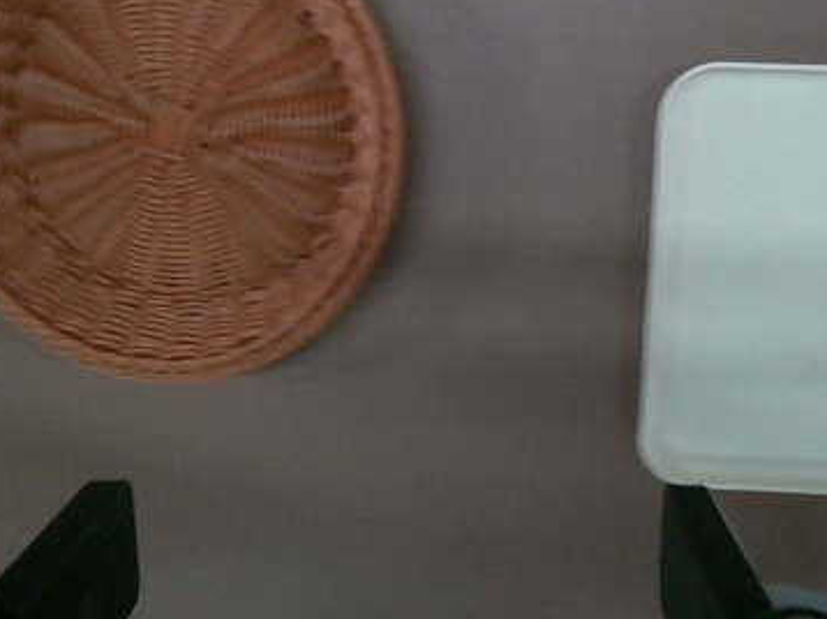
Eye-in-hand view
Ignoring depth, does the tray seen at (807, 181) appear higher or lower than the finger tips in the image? higher
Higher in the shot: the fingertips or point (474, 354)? point (474, 354)
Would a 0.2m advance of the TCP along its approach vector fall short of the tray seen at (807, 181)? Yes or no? yes
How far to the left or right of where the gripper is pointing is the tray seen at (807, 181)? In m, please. right 0.214m
